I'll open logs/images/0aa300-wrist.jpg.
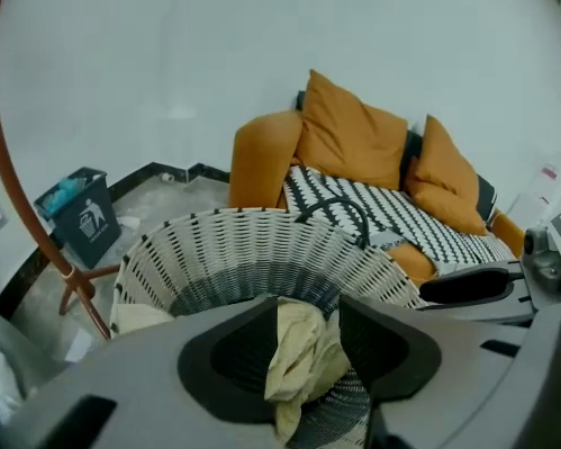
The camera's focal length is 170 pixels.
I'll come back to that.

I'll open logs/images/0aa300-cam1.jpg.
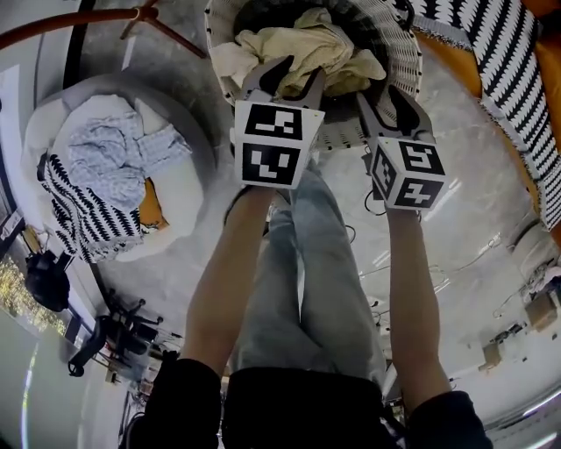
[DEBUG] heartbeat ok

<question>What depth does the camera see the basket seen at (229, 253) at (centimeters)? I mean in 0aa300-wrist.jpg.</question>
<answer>32.1 centimeters.</answer>
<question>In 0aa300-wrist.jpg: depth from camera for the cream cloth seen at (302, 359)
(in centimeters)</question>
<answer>22.1 centimeters.</answer>
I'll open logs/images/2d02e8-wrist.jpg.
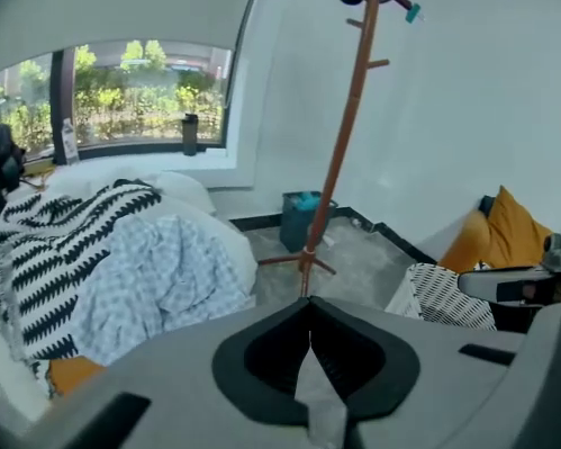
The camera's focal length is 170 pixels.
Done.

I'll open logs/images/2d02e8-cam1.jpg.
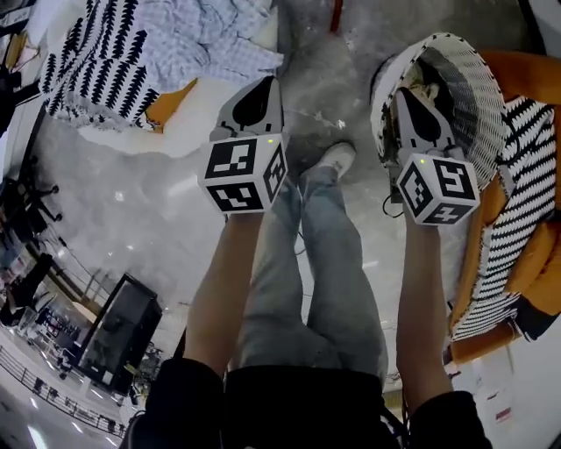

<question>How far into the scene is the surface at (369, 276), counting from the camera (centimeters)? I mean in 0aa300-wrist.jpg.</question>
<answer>29.4 centimeters.</answer>
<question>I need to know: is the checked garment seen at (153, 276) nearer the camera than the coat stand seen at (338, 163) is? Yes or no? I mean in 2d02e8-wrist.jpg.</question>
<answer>Yes.</answer>
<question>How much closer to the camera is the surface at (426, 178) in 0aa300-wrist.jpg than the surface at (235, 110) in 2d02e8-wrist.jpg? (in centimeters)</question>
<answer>17.5 centimeters.</answer>
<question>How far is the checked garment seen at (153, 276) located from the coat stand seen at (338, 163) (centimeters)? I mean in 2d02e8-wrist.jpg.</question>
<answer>48.4 centimeters.</answer>
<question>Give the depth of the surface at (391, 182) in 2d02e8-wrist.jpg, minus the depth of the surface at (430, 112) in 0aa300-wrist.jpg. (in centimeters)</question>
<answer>45.2 centimeters.</answer>
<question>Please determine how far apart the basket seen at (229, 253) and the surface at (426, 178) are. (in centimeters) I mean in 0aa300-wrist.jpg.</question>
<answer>73.8 centimeters.</answer>
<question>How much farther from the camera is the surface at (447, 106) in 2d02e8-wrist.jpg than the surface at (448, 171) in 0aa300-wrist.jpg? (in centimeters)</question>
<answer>9.6 centimeters.</answer>
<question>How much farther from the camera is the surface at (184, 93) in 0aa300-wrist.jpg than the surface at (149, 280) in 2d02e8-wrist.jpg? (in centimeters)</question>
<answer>44.9 centimeters.</answer>
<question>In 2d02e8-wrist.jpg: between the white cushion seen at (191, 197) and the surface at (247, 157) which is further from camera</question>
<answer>The surface at (247, 157).</answer>
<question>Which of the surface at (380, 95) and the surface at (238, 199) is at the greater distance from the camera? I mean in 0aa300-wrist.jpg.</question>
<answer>The surface at (380, 95).</answer>
